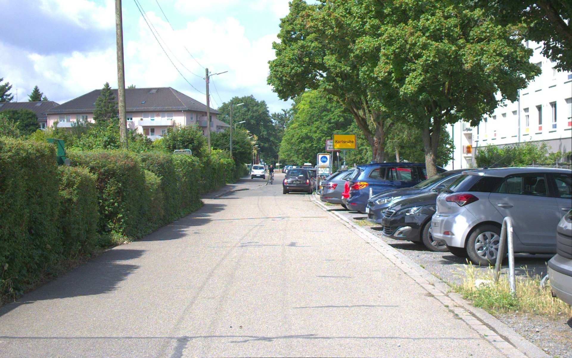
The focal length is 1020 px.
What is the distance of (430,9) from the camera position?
24.3 meters

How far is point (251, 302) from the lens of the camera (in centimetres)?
1126

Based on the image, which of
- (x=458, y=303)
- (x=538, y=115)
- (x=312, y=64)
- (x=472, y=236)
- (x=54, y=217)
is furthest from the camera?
(x=538, y=115)

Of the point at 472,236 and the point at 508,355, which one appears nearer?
the point at 508,355

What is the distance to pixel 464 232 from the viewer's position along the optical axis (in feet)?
49.7

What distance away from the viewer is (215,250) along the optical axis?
17982 millimetres

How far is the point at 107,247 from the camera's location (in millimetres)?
18916

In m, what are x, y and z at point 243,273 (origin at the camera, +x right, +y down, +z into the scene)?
(-0.57, 1.36, 14.25)

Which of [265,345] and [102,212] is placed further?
[102,212]

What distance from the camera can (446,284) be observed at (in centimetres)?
1297

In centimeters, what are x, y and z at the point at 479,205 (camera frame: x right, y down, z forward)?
(288, 43, 1506)

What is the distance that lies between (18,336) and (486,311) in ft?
15.4

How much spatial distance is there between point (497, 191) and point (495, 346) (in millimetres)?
6817

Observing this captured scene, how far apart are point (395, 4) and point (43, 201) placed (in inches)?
659

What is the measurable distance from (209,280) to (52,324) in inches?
154

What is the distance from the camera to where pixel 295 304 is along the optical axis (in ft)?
36.8

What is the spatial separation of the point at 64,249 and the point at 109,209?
6000 mm

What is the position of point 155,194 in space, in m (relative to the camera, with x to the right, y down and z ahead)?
(-2.83, 0.41, 22.43)

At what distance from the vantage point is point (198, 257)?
54.9ft

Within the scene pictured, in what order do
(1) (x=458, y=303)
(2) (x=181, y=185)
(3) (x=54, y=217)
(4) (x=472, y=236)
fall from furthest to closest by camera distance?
(2) (x=181, y=185)
(4) (x=472, y=236)
(3) (x=54, y=217)
(1) (x=458, y=303)

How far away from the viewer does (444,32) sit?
23.9 m

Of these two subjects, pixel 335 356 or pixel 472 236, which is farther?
pixel 472 236

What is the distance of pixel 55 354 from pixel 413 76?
18719 millimetres
